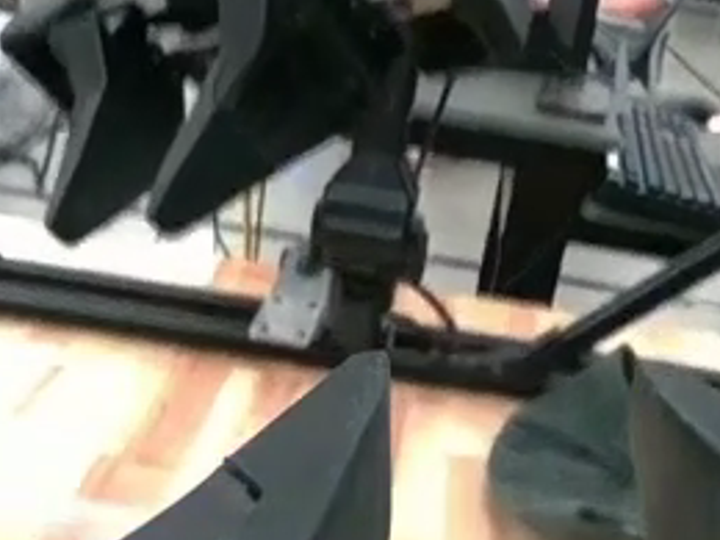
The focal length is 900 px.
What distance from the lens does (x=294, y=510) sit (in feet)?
0.225

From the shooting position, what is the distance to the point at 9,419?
2.074 feet

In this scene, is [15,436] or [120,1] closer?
[120,1]

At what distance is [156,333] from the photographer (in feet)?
2.450

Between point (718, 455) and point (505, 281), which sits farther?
point (505, 281)

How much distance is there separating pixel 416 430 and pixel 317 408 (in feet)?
1.948

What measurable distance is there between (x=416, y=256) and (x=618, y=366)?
173mm

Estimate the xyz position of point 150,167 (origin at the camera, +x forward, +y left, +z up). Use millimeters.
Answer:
(297, 67, 33)

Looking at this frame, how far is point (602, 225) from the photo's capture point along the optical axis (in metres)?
0.988

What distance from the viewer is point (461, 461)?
25.28 inches

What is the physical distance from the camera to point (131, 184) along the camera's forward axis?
11.37 inches

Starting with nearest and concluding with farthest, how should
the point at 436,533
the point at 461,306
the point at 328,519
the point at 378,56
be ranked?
the point at 328,519 → the point at 378,56 → the point at 436,533 → the point at 461,306

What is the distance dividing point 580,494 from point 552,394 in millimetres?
94

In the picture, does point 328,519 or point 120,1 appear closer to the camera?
point 328,519

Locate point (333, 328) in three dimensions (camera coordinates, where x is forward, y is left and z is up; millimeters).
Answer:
(737, 20, -47)

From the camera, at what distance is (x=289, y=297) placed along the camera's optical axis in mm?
784

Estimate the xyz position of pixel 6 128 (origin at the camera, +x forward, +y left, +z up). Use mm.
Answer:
(3139, 1188, 480)

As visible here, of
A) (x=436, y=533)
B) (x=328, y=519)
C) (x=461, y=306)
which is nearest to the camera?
(x=328, y=519)

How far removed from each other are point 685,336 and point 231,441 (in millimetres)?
472

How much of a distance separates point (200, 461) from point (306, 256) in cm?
25.9

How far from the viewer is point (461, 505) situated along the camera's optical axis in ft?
1.964

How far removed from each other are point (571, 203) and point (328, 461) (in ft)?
3.156

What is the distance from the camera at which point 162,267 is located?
84.7cm
